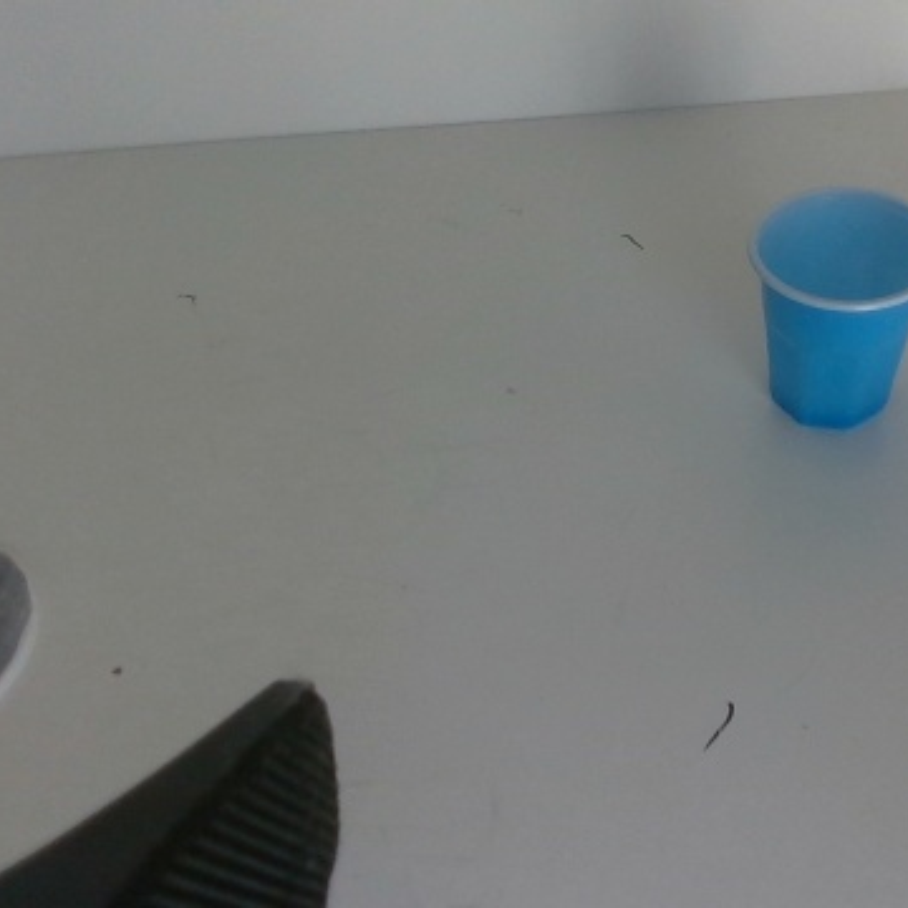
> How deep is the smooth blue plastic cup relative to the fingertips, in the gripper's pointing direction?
14.2 inches
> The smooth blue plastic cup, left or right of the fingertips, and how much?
Right by 3.3 inches
